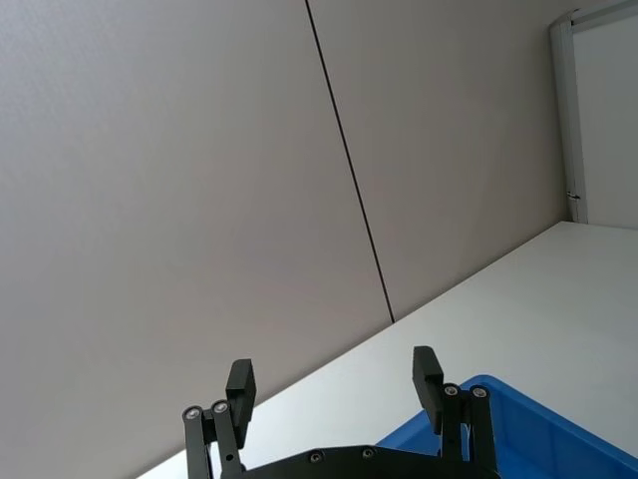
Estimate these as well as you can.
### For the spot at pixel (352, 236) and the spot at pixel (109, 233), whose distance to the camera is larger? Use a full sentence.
Comparing how far the spot at pixel (352, 236) and the spot at pixel (109, 233) are from the camera, the farther is the spot at pixel (352, 236).

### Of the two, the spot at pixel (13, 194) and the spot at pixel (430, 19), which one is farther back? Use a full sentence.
Checking the spot at pixel (13, 194) against the spot at pixel (430, 19), the farther from the camera turns out to be the spot at pixel (430, 19).

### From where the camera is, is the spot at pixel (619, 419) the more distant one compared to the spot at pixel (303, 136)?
no

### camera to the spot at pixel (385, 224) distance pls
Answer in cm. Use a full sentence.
The image puts the spot at pixel (385, 224) at a depth of 57.7cm.

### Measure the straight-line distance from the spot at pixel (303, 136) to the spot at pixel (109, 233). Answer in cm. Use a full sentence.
As the crow flies, the spot at pixel (303, 136) to the spot at pixel (109, 233) is 25.3cm.

